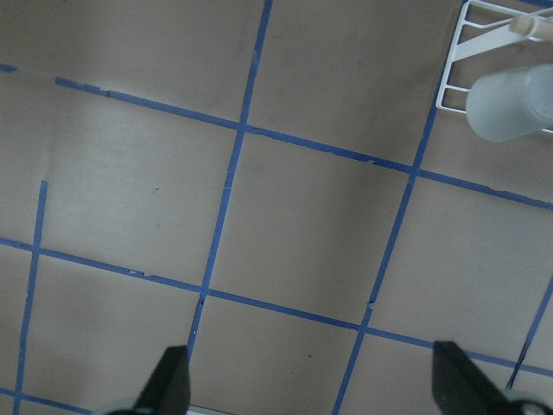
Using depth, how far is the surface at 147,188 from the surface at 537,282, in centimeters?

55.9 cm

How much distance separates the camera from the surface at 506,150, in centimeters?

52.7 cm

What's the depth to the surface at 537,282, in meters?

0.565 m

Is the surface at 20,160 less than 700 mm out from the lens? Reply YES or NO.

YES

